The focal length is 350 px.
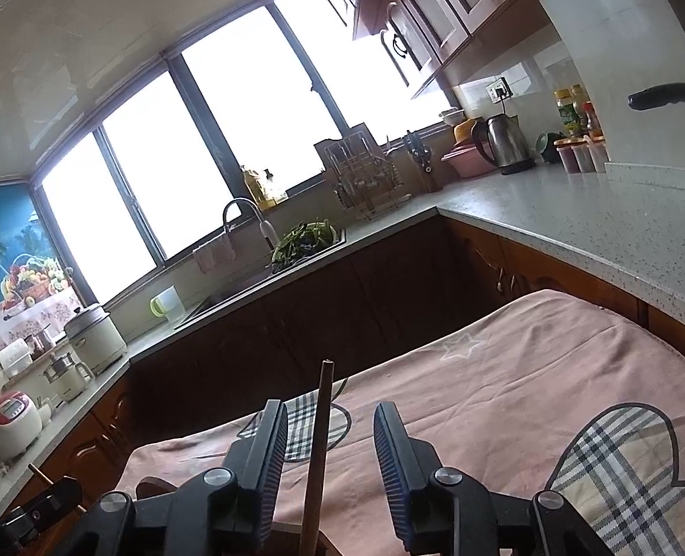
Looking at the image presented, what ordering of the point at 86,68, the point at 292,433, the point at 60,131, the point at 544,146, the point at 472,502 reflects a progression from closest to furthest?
the point at 472,502, the point at 292,433, the point at 544,146, the point at 86,68, the point at 60,131

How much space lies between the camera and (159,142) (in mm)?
1850

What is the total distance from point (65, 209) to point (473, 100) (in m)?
2.669

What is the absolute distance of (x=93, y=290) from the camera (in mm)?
2047

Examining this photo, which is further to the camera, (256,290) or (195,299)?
(195,299)

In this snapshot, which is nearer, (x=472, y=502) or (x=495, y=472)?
(x=472, y=502)

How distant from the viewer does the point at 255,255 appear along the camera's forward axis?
176.9 cm

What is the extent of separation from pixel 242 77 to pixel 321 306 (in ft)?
4.819

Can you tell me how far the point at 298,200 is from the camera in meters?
1.734

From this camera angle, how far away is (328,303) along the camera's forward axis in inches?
50.52

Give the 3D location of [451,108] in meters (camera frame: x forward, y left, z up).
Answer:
(1.659, -0.576, 0.909)

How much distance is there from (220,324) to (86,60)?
161.3 centimetres

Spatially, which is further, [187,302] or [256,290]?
[187,302]

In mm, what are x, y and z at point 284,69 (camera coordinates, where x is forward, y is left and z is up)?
(1767, 311, 1216)

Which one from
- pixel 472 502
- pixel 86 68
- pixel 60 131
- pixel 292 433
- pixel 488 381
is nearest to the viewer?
pixel 472 502

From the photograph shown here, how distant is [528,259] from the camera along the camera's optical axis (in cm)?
63.5

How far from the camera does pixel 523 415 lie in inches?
11.25

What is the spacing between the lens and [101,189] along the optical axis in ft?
6.199

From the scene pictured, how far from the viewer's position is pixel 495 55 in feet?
3.613

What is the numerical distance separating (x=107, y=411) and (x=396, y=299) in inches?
47.81

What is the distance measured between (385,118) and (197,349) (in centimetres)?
152.6

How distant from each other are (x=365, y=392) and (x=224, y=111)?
75.50 inches

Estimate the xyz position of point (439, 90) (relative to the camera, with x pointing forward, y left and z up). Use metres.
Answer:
(1.738, -0.546, 1.068)
